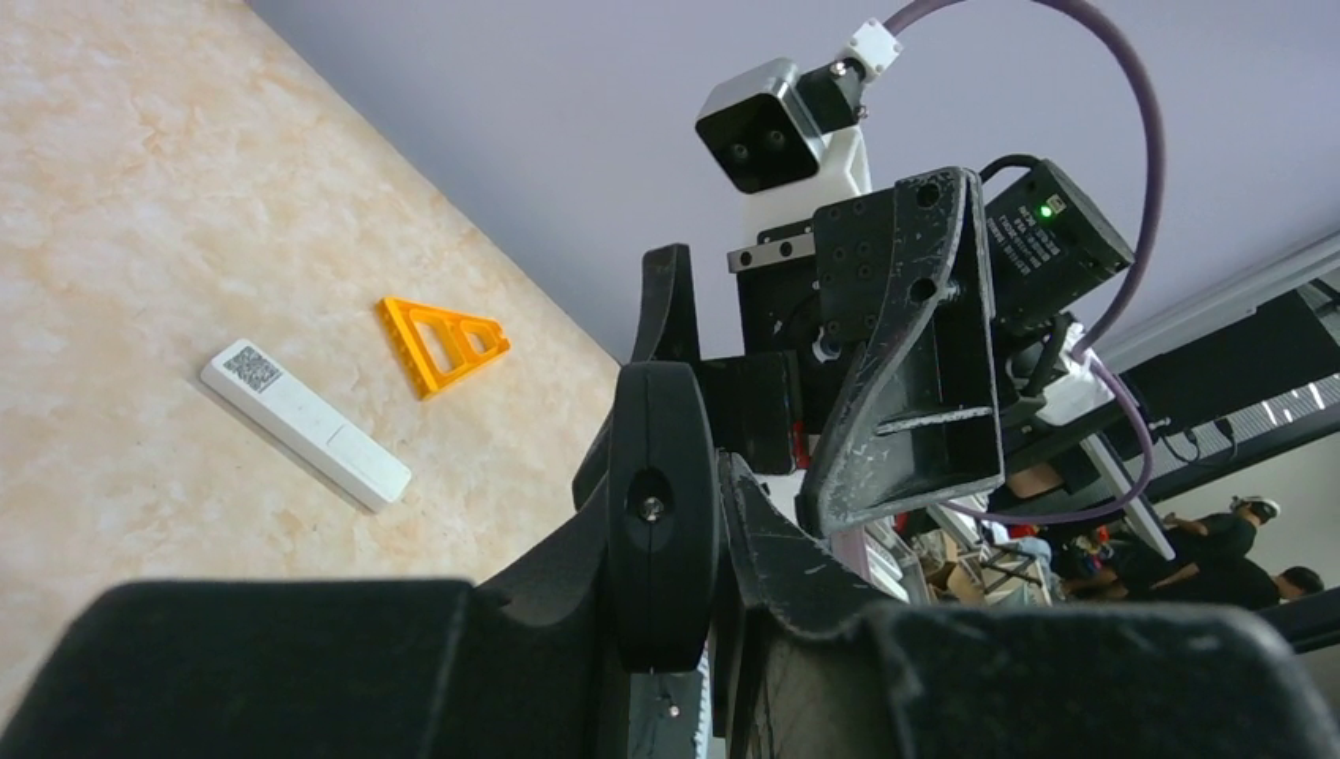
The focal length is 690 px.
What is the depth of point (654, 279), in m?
0.293
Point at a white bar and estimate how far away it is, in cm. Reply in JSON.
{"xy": [244, 375], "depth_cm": 44.9}
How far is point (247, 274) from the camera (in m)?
0.515
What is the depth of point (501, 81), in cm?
74.0
